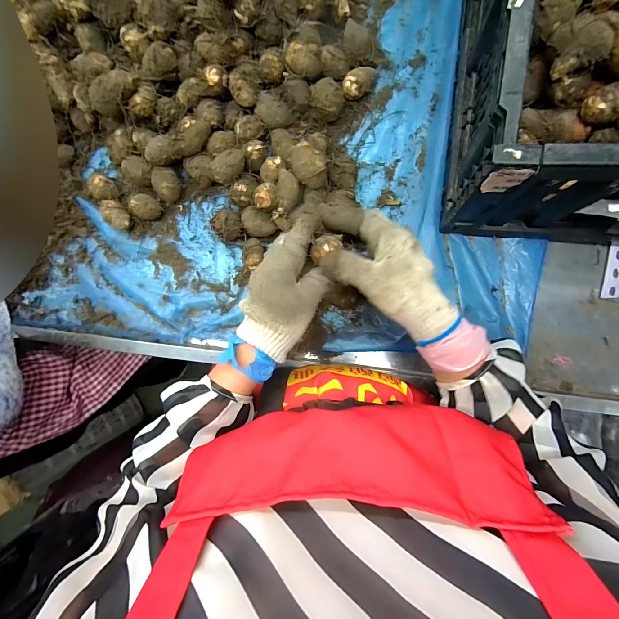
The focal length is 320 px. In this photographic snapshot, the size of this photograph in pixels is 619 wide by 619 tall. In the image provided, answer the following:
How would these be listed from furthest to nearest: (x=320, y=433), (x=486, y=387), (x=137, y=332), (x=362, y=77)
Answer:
(x=137, y=332), (x=362, y=77), (x=486, y=387), (x=320, y=433)

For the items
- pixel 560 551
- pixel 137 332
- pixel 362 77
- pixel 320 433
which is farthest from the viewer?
pixel 137 332

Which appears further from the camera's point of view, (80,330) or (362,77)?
(80,330)

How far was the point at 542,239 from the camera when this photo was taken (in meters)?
0.43

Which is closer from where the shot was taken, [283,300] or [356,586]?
[356,586]

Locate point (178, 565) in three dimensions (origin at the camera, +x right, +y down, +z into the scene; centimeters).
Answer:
(-7.3, 14.3, 17.8)

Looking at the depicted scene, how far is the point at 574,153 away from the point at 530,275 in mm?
244

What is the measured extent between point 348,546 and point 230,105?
1.698 feet

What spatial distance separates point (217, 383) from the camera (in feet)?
1.03

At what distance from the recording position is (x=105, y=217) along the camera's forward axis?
46.1 centimetres

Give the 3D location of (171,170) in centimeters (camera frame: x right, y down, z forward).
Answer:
(-20.2, -20.3, 46.4)

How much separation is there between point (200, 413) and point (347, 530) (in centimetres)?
17.8

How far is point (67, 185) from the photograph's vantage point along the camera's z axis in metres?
0.49

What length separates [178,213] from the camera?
0.48 m

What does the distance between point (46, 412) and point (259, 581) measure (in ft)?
1.61

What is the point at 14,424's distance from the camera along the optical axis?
1.477ft

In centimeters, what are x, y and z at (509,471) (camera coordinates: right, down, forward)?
(13.7, 11.1, 21.9)

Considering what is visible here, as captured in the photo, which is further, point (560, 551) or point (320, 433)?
point (320, 433)

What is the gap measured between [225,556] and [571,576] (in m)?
0.17

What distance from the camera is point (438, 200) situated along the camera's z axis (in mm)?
439

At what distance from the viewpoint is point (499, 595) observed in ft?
0.50

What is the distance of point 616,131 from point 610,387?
32.7 centimetres

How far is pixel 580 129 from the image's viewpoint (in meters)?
0.36
